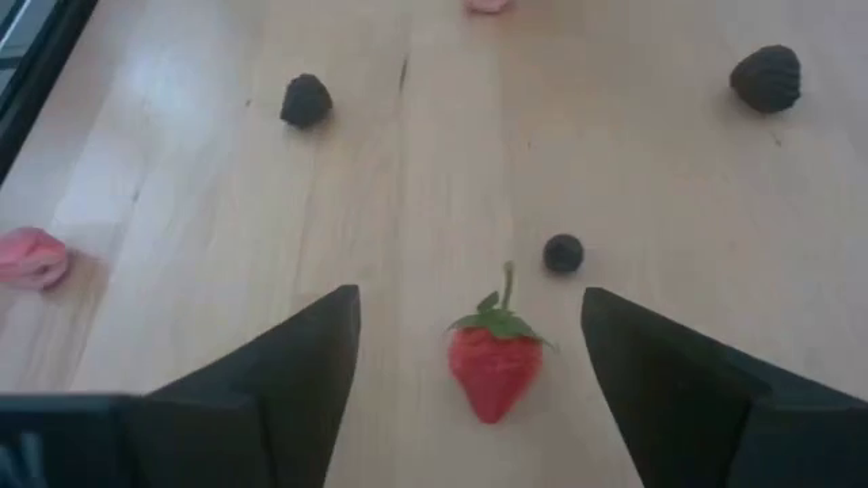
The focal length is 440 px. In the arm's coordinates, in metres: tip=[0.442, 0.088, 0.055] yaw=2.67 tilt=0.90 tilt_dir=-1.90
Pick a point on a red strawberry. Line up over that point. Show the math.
Red strawberry: pixel (495, 369)
Where the gripper would land: (487, 355)
Offset right in the picture ≈ 0.002 m
Offset up in the picture ≈ -0.004 m
Picture right, in the arm's axes = (cos(yaw), sin(yaw)) = (cos(2.67), sin(2.67)) = (-0.891, 0.454)
Picture up, in the arm's axes = (-sin(yaw), cos(yaw)) = (-0.454, -0.891)
Move = offset right × picture right + offset up × picture up = 0.002 × (-0.891, 0.454) + (-0.004) × (-0.454, -0.891) = (0.000, 0.004) m
Target = tip + move = (0.442, 0.088) + (0.000, 0.004) = (0.442, 0.092) m
Length of the move = √(0.000² + 0.004²) = 0.004 m
Lined up already (within 0.02 m)? 0.004 < 0.02, so yes
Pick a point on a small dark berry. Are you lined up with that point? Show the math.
Small dark berry: pixel (563, 254)
Where the gripper would land: (487, 355)
Offset right in the picture ≈ 0.029 m
Offset up in the picture ≈ 0.042 m
Picture right, in the arm's axes = (cos(yaw), sin(yaw)) = (cos(2.67), sin(2.67)) = (-0.891, 0.454)
Picture up, in the arm's axes = (-sin(yaw), cos(yaw)) = (-0.454, -0.891)
Move = offset right × picture right + offset up × picture up = 0.029 × (-0.891, 0.454) + 0.042 × (-0.454, -0.891) = (-0.045, -0.024) m
Target = tip + move = (0.442, 0.088) + (-0.045, -0.024) = (0.397, 0.064) m
Length of the move = √((-0.045)² + (-0.024)²) = 0.051 m
Lined up (within 0.02 m)? 0.051 ≥ 0.02, so no
